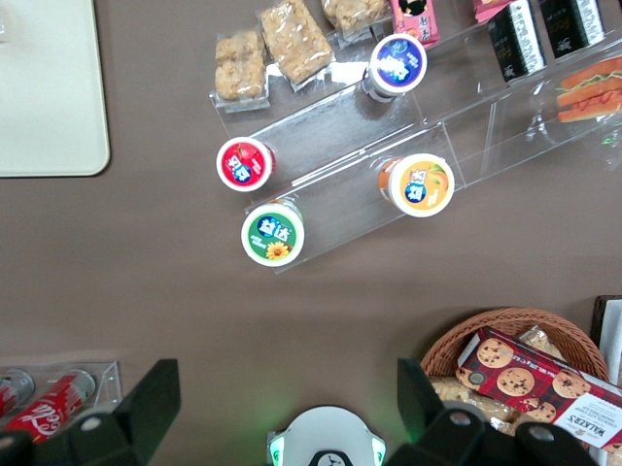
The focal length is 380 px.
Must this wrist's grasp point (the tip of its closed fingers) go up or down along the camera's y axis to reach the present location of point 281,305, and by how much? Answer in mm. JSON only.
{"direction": "down", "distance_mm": 58}

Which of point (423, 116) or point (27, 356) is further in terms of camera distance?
point (27, 356)

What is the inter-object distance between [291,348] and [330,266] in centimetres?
14.8

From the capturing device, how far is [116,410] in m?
0.107

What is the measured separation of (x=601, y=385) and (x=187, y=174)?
650mm

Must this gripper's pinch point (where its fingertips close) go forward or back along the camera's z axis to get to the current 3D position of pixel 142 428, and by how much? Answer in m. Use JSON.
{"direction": "back", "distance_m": 0.045}

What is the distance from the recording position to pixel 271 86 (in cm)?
52.7

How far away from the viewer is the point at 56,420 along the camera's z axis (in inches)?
19.12

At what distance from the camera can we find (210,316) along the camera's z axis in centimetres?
58.6

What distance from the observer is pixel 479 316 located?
53.2 cm

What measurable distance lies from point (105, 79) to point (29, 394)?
0.506 m

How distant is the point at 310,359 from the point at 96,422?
527mm

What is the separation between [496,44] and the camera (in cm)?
41.9

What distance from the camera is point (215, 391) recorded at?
607 millimetres

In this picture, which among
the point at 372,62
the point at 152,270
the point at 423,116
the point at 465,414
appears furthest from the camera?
the point at 152,270

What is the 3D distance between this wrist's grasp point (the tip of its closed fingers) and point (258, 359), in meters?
0.475

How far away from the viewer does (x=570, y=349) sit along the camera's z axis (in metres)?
0.557

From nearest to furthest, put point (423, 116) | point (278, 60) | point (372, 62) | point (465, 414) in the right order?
point (465, 414), point (372, 62), point (278, 60), point (423, 116)

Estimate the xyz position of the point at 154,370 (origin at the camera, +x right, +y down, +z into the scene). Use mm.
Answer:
(-55, 47, 127)

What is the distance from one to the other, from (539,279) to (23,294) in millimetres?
804

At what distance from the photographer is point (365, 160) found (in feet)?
1.315

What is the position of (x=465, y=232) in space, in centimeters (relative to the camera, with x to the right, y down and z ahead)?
(22.6, -0.2, 56.5)

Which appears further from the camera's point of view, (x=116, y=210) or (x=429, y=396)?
(x=116, y=210)

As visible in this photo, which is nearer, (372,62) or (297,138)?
(372,62)

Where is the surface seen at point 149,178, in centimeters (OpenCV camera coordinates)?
(-24.5, -8.2, 54.9)

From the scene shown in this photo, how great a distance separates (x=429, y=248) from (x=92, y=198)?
1.672 feet

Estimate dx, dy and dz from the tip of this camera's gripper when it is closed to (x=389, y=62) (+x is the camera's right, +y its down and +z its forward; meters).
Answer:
(0.081, -0.219, 0.206)
